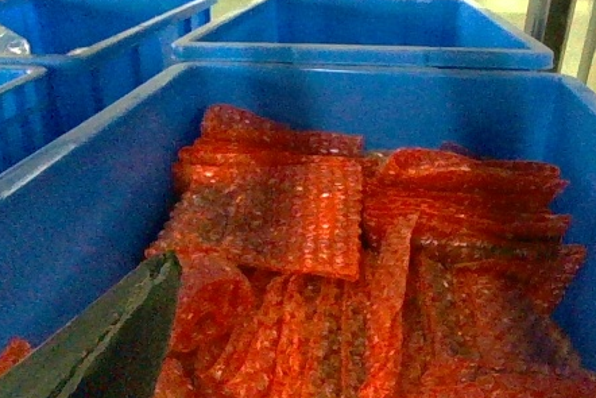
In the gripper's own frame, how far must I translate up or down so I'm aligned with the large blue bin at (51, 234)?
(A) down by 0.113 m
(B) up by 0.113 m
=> A
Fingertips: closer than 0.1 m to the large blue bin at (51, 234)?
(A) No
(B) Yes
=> A
